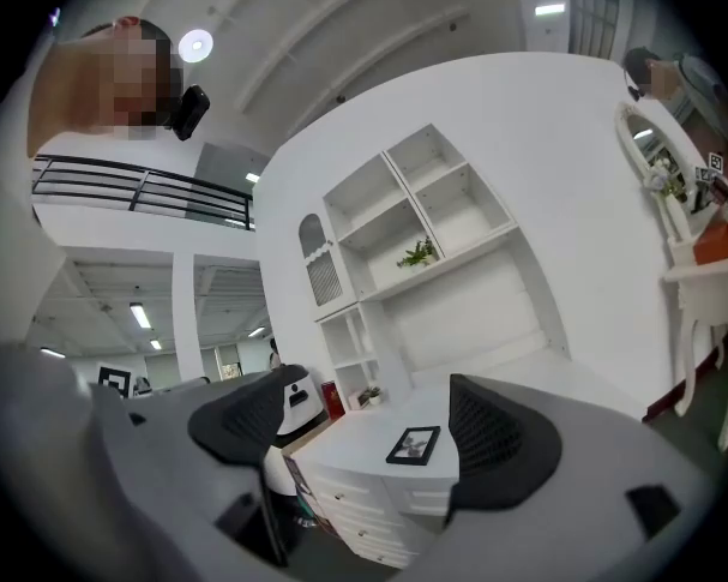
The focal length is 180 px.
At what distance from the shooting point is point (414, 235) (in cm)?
90.5

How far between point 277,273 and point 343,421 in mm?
1494

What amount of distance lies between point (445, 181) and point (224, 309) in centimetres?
424.9

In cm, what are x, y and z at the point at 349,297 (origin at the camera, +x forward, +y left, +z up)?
(80.5, 6.4, -2.7)

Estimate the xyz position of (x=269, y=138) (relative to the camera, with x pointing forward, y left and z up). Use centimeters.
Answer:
(273.1, 189.3, 304.2)

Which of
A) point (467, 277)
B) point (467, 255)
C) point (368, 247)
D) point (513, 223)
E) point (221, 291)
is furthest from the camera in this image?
point (221, 291)

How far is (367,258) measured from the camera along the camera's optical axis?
104.9 cm

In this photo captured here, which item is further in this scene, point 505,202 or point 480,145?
point 480,145

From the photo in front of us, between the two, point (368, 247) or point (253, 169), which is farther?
point (253, 169)

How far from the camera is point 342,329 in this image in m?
1.035

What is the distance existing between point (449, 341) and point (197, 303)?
3594 millimetres

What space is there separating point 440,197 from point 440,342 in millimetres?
709

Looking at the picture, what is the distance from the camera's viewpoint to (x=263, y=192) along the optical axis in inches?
80.92

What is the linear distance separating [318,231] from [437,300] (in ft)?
2.358

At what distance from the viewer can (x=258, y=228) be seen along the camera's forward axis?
2063 millimetres

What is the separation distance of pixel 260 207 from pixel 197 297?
1760 mm

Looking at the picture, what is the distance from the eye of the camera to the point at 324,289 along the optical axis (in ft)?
2.915

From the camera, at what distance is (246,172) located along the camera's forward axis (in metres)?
3.532

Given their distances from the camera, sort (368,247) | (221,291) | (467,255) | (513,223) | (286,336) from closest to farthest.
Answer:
(513,223) → (467,255) → (368,247) → (286,336) → (221,291)

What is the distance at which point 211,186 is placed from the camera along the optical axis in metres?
1.870

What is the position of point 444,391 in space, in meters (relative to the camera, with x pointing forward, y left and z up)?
(0.678, -0.342, -0.430)

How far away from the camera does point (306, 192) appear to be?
1.479 metres

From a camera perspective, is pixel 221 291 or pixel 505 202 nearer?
pixel 505 202
